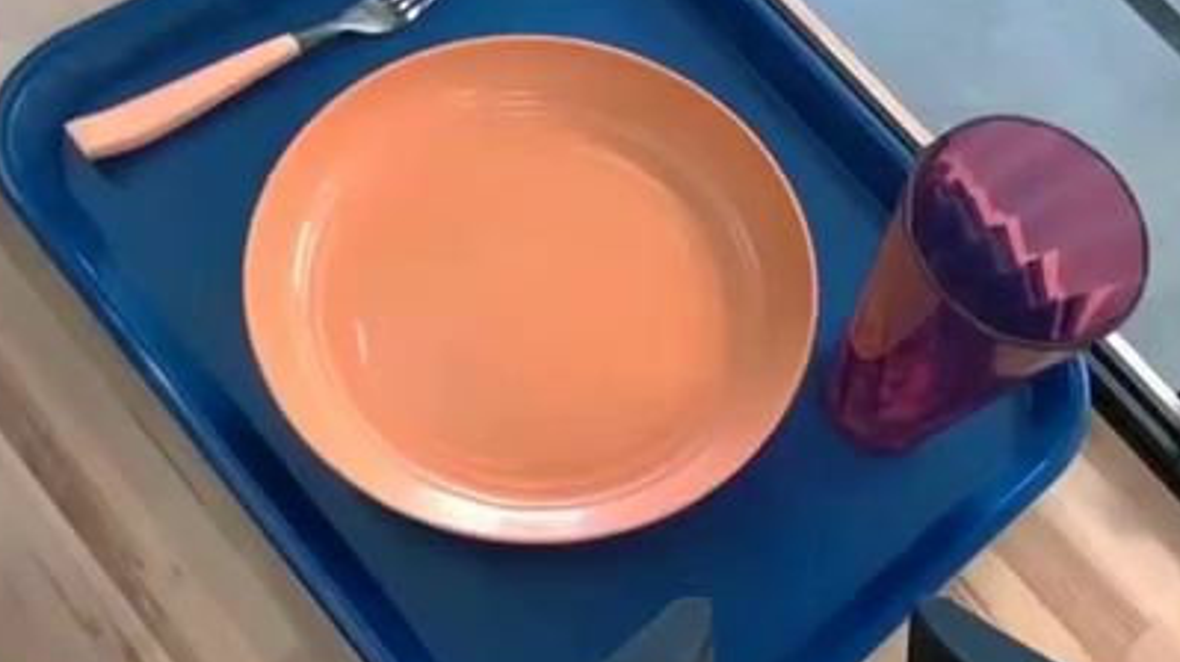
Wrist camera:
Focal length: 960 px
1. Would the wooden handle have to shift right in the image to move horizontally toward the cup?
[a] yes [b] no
[a]
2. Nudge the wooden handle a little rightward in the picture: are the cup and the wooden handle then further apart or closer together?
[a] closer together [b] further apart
[a]
